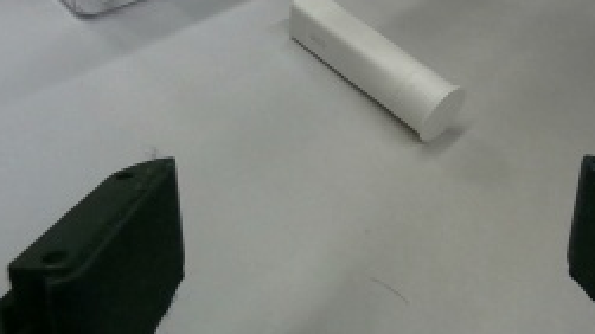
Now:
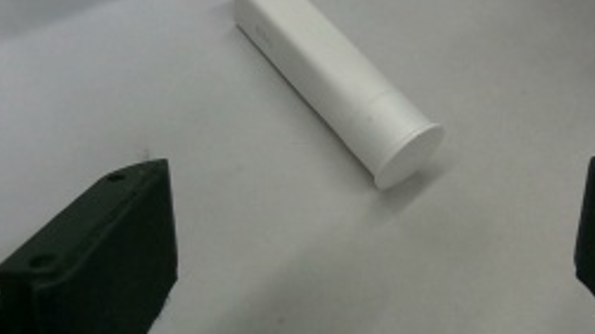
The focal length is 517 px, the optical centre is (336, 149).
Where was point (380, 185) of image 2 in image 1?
[424, 139]
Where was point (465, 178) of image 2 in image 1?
[483, 134]
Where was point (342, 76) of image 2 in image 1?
[385, 61]
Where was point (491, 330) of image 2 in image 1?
[519, 233]
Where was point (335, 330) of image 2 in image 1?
[405, 237]
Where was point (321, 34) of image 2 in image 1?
[363, 34]
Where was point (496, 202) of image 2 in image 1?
[508, 149]
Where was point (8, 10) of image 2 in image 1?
[117, 36]
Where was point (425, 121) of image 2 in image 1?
[450, 85]
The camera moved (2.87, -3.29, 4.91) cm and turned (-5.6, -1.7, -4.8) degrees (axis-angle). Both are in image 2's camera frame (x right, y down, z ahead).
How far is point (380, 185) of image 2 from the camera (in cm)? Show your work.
Same point in image 1: (424, 139)
Lens distortion: small
With the camera's turn undone = (424, 139) rotated by (5.6, 1.7, 4.8) degrees = (443, 96)
Disparity in y = 96 − 185 = -89 px
Pixels from centre = 96 − 149 = -53 px
Depth = (focal length × move down − pixels from centre × move ahead) ÷ disparity = (517 × (-3.29) − (-53) × 4.91) ÷ (-89) = (-1700.93 − (-260.23)) ÷ (-89) = -1440.7 ÷ (-89) = 16.2 cm
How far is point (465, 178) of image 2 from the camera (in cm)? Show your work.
Same point in image 1: (483, 134)
Lens distortion: small
With the camera's turn undone = (483, 134) rotated by (5.6, 1.7, 4.8) degrees = (504, 96)
Disparity in y = 96 − 178 = -82 px
Pixels from centre = 96 − 149 = -53 px
Depth = (focal length × move down − pixels from centre × move ahead) ÷ disparity = (517 × (-3.29) − (-53) × 4.91) ÷ (-82) = (-1700.93 − (-260.23)) ÷ (-82) = -1440.7 ÷ (-82) = 17.6 cm
